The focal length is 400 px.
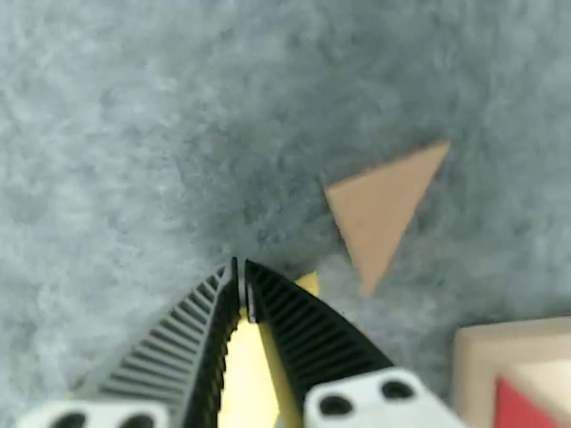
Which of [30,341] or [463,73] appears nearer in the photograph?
[463,73]

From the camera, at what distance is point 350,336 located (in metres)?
0.092

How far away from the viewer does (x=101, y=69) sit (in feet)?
0.394

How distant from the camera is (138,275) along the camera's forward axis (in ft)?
0.446

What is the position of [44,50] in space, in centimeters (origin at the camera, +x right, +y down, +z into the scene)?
(-7.1, -4.9, 11.9)

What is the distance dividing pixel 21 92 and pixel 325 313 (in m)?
0.111

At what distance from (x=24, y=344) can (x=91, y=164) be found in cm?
7.2

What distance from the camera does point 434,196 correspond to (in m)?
0.127

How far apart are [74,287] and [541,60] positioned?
16.4 centimetres

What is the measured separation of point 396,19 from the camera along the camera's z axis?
0.381 ft

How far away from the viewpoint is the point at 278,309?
0.105 metres

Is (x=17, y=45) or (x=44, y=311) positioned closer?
(x=17, y=45)

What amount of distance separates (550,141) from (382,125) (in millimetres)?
52

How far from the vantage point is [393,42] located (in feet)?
0.386

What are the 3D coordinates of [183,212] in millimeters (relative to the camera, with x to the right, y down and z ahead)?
(-33, -1, 130)

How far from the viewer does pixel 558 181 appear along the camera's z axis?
0.126 m
